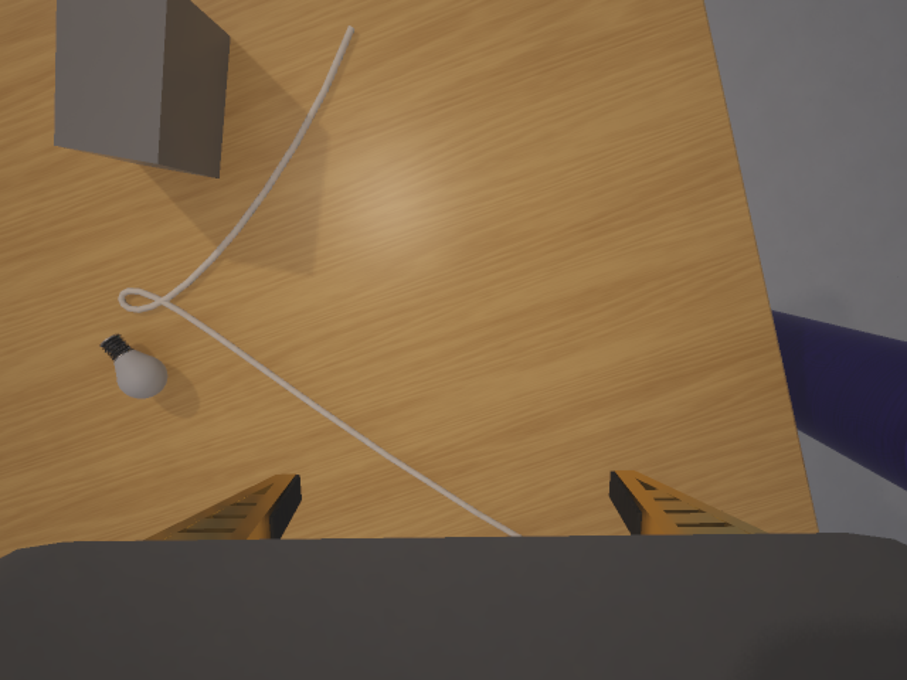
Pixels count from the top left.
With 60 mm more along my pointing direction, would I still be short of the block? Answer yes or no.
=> yes
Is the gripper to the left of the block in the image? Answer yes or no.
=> no
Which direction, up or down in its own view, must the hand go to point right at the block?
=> up
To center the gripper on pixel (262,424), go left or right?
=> left
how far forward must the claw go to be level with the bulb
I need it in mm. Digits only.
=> 172
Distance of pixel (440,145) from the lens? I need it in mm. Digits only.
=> 275
